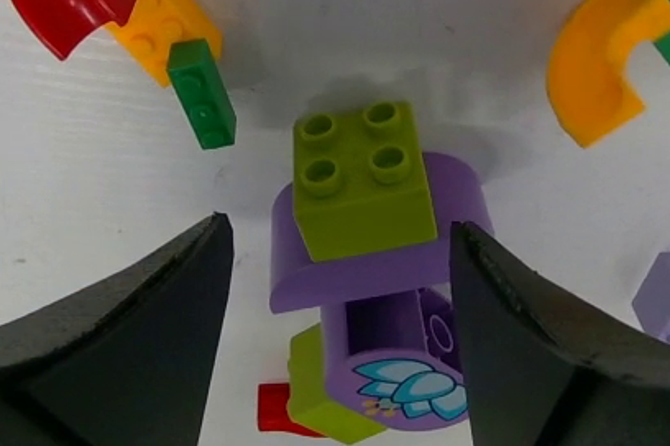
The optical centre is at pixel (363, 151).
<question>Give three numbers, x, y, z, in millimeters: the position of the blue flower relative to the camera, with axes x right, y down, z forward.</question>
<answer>[14, 76, 206]</answer>
